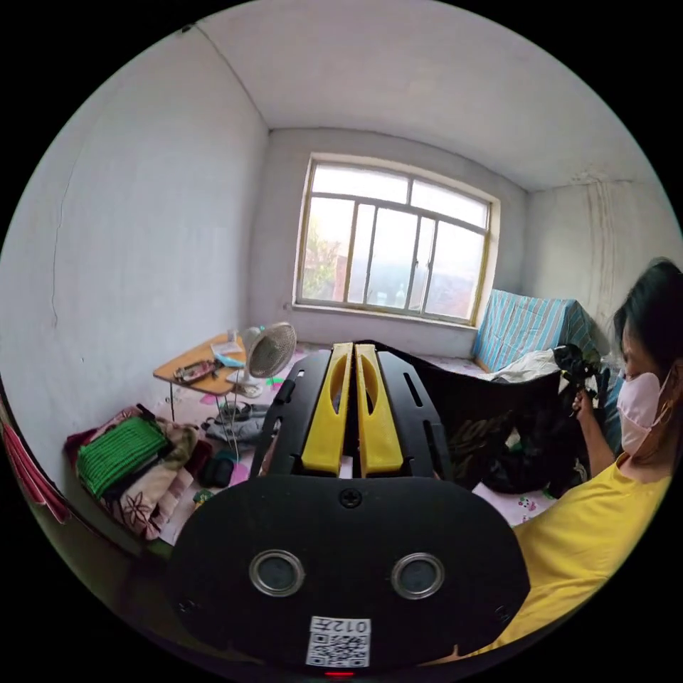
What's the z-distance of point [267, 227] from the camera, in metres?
The depth is 2.22m.
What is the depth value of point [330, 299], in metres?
It's about 2.74m away.
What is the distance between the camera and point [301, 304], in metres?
2.70m.
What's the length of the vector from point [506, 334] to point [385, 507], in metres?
~2.76m
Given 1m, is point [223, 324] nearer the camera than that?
No.
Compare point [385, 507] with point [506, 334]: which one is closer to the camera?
Point [385, 507], by the look of it.
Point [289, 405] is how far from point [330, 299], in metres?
About 2.75m.
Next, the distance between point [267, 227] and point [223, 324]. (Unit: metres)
Looks like 1.37m.
